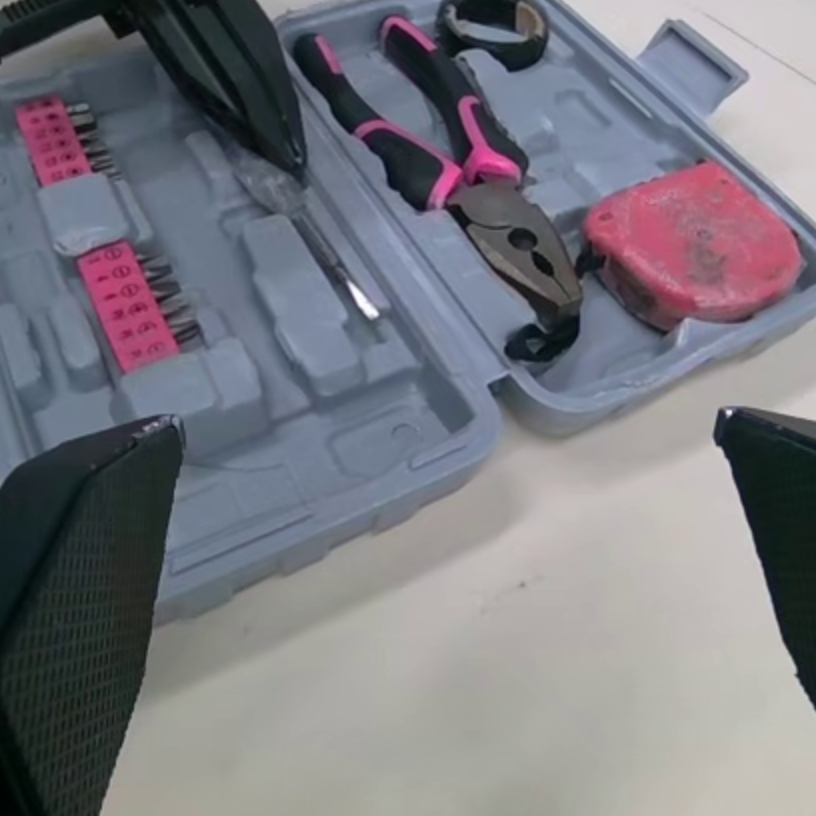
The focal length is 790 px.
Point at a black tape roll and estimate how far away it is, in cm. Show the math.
Position in the image: (481, 7)
Edges: (439, 12), (547, 41)
Apparent size = sqrt((547 - 439)**2 + (41 - 12)**2) = 112 px
Actual size ~ 4.5 cm
Depth = focal length * actual size / apparent size = 790 * 4.5 / 112 = 31.7 cm
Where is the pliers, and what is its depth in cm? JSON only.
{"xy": [507, 227], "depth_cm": 24.5}
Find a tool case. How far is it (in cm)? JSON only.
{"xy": [335, 421], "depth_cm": 20.7}
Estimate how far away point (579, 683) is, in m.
0.177
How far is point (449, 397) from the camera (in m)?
0.207
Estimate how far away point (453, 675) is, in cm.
17.7
